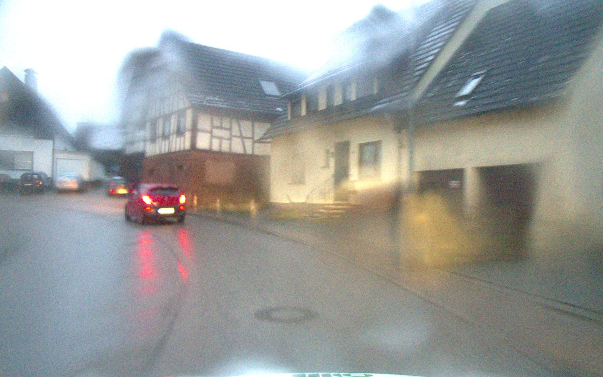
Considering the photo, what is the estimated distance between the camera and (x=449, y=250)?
10024 mm

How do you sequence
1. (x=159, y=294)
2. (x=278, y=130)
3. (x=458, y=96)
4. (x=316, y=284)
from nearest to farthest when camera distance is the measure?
(x=159, y=294) → (x=316, y=284) → (x=458, y=96) → (x=278, y=130)

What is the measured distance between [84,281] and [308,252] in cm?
498

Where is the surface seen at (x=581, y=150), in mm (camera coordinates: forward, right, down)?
(11356, 6160, -739)

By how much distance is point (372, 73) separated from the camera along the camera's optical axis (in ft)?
61.0

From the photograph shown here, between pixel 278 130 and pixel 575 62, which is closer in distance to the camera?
pixel 575 62

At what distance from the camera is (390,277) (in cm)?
848

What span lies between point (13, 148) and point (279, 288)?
1643 inches

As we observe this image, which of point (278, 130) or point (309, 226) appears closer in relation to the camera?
point (309, 226)

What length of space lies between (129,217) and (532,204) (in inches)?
495

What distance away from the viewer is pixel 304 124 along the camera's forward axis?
73.6 feet

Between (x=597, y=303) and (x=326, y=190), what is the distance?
1530cm

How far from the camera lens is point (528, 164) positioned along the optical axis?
41.1ft

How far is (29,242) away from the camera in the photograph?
1464 centimetres

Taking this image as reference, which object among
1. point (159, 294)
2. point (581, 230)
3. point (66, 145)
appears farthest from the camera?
point (66, 145)

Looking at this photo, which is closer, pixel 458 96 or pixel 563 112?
pixel 563 112

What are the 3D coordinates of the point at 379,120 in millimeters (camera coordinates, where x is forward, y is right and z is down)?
(18070, 2597, -2204)

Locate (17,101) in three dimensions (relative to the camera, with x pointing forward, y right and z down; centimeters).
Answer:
(4190, -2386, -666)

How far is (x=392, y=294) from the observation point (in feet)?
23.5

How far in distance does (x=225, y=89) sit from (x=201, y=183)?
212 inches

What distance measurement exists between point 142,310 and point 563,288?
5788mm

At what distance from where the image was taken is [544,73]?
40.9ft

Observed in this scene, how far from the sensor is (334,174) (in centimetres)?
2075
